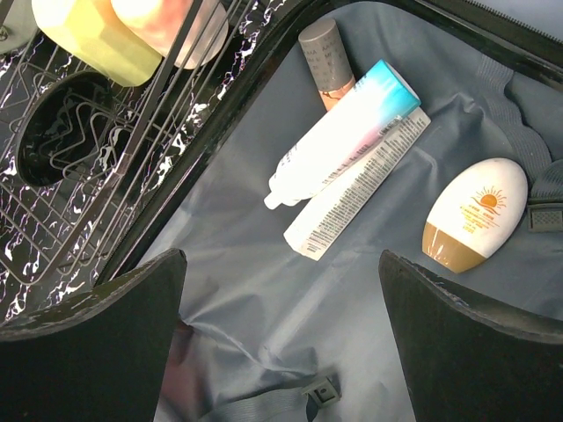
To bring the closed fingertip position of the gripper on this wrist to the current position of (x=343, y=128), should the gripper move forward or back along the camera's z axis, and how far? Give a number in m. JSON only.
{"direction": "forward", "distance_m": 0.116}

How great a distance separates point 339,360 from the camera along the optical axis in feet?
1.05

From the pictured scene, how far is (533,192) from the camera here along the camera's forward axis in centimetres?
27.2

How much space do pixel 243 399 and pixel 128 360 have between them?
25.8cm

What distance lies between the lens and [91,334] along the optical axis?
78 millimetres

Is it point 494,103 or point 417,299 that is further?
point 494,103

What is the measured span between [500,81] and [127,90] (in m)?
0.43

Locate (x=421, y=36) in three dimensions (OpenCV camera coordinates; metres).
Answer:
(0.100, -0.131, 0.251)

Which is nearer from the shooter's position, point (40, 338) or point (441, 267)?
point (40, 338)

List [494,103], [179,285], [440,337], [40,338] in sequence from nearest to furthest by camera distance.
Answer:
[40,338]
[440,337]
[179,285]
[494,103]

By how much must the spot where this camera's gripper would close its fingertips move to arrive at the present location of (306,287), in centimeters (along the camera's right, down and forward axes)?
(2.3, 5.0, 18.3)

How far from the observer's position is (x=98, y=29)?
342 mm

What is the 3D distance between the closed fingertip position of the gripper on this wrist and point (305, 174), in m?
0.15

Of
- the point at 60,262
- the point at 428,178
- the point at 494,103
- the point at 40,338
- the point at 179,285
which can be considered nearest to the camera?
the point at 40,338

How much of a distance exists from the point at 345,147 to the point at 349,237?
0.09 meters

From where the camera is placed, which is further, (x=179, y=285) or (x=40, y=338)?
(x=179, y=285)

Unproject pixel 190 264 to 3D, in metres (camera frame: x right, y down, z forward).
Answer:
(-0.087, 0.045, 0.317)

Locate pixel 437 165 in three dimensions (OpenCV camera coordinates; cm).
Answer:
(13.1, -4.2, 29.4)

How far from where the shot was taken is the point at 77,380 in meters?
0.07

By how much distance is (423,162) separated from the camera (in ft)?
0.98

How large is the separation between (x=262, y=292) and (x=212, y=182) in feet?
0.41

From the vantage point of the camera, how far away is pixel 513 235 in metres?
0.28

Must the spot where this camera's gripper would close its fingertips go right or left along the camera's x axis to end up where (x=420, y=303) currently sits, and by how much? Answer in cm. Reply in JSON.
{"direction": "right", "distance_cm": 4.3}

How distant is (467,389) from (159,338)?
0.10m

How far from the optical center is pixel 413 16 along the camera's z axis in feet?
0.79

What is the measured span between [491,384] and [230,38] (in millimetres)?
419

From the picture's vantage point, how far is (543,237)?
0.886 feet
